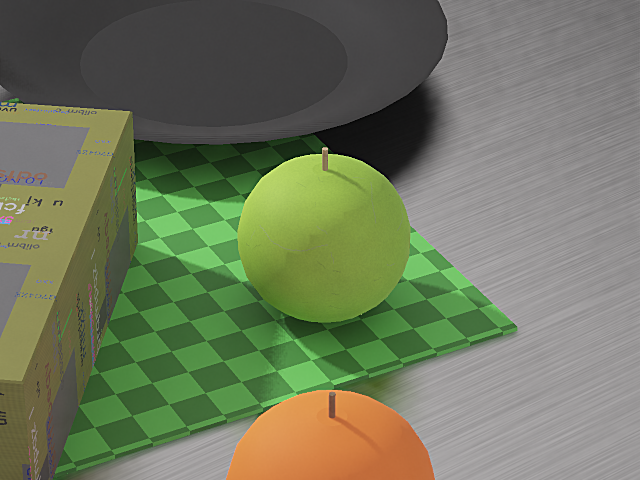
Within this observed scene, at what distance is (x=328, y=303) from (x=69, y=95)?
24.3cm

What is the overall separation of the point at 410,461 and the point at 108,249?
213 mm

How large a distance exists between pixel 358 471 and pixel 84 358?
17.9 cm

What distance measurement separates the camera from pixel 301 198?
93.3 cm

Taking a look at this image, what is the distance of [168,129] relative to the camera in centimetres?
109.3

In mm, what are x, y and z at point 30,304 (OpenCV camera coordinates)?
(-111, 25, 856)

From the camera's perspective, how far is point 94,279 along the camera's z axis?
929 mm

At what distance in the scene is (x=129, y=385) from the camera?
930 mm

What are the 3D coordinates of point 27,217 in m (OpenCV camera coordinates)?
(-0.119, -0.009, 0.909)

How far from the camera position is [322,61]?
1162 millimetres

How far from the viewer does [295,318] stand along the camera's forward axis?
97.2 cm

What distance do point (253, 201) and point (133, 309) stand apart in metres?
0.077

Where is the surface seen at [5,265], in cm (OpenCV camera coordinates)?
(-12.4, 1.0, 87.9)

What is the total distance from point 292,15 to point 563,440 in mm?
381

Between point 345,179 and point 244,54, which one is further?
point 244,54

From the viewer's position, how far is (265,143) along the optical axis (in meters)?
1.099

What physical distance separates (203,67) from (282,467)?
408mm

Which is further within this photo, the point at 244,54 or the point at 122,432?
the point at 244,54

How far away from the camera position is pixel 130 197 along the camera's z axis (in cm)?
99.5

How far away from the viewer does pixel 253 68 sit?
3.789 feet

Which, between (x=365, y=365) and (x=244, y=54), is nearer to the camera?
(x=365, y=365)
